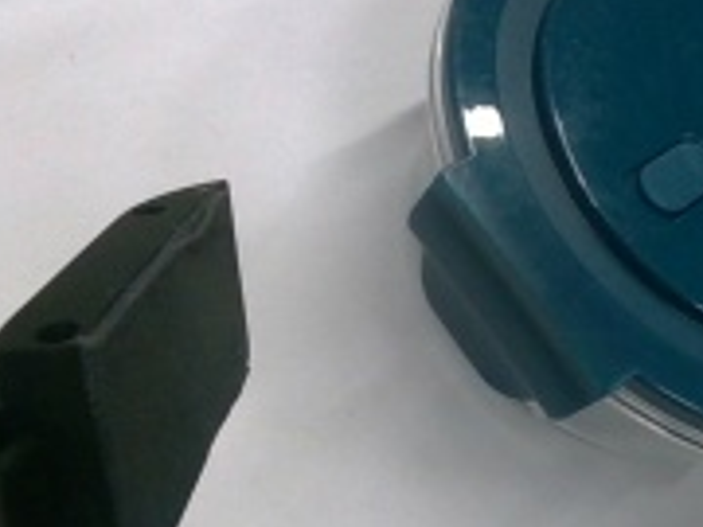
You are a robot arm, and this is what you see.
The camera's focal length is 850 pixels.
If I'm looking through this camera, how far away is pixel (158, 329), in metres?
It's 0.089m away.

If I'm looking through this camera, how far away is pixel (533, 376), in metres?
It's 0.154m away.

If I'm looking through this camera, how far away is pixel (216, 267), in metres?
It's 0.106m away.

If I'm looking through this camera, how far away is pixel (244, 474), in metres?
It's 0.190m away.

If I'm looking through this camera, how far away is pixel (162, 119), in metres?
It's 0.224m away.

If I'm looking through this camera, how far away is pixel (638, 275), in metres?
It's 0.155m away.

